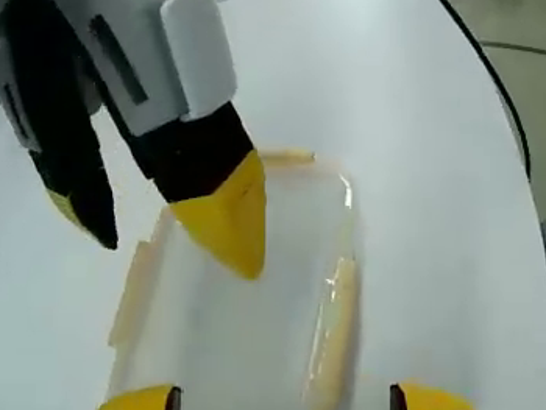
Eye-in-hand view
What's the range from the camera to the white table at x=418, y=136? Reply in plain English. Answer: Estimated at 25.1 cm.
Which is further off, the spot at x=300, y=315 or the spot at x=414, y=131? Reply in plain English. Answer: I'd go with the spot at x=414, y=131.
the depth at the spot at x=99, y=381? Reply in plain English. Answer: Roughly 21.7 cm.
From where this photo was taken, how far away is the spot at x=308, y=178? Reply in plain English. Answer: Close to 25.8 cm.
